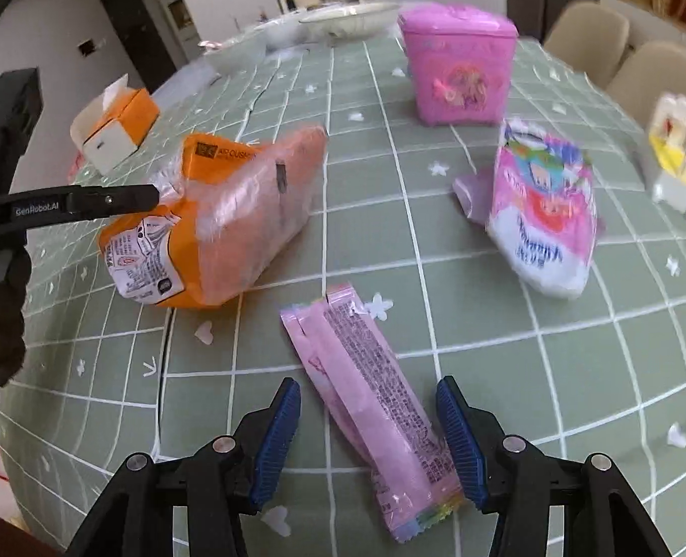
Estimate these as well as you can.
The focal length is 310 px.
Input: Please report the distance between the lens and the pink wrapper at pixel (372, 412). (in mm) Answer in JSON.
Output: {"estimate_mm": 108}
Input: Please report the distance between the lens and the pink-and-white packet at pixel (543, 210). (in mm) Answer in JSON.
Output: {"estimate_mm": 125}
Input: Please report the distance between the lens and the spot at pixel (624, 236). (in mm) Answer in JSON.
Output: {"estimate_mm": 135}
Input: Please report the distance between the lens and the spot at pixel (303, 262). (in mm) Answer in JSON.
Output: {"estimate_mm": 174}
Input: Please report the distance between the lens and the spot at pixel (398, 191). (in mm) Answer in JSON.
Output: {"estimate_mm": 188}
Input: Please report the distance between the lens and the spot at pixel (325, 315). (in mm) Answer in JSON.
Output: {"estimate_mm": 145}
